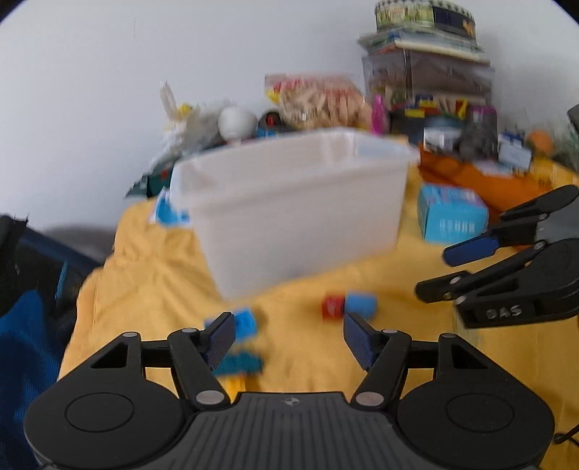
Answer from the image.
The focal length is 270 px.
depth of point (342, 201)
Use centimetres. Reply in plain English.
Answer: Seen from the camera, point (342, 201) lies at a depth of 26.1 cm.
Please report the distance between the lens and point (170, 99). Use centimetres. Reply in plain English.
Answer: The z-distance from the camera to point (170, 99) is 40.4 cm.
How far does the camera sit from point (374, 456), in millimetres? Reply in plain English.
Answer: Seen from the camera, point (374, 456) lies at a depth of 41 mm.
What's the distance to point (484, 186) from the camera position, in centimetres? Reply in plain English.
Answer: Point (484, 186) appears at a camera distance of 33.7 cm.
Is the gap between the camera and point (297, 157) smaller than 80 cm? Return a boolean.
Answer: True
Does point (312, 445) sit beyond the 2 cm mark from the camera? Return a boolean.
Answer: True
